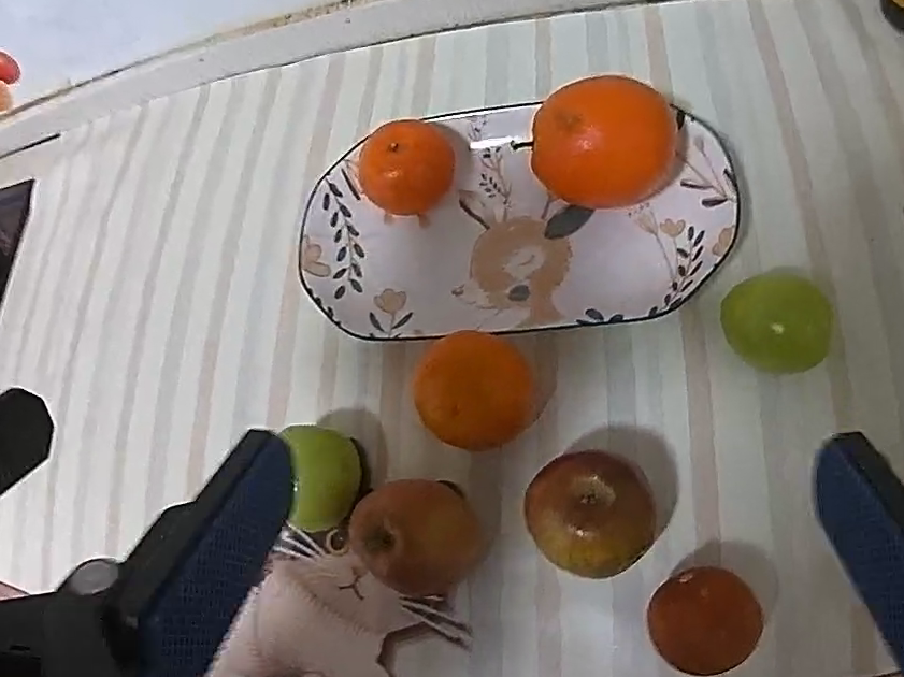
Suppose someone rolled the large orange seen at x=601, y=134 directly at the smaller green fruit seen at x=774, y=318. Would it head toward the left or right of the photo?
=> right
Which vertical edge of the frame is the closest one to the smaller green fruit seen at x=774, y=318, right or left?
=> right
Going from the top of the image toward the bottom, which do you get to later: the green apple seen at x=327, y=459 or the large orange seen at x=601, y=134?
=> the green apple
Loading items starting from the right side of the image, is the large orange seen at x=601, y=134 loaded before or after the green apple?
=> before
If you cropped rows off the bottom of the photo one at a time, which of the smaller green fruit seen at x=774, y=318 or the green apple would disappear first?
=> the green apple
